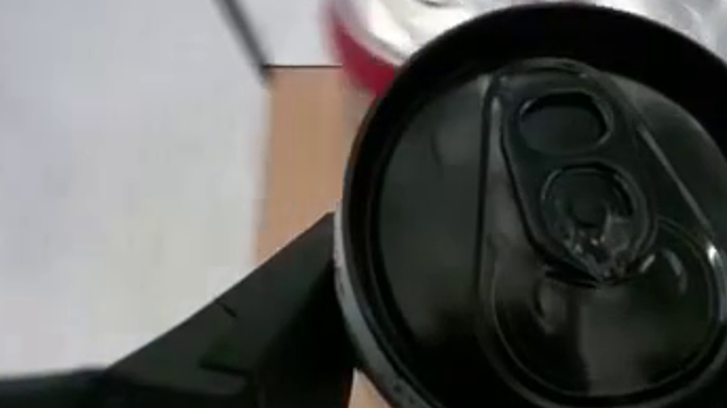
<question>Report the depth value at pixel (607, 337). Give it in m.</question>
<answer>Approx. 0.075 m</answer>
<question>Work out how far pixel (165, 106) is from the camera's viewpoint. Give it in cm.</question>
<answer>Approx. 36.8 cm</answer>
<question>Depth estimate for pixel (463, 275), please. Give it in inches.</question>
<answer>Approx. 3.1 in</answer>
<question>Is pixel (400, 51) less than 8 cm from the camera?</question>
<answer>No</answer>
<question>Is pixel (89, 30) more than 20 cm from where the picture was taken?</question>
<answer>Yes</answer>
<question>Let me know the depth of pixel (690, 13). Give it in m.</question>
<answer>Approx. 0.172 m</answer>
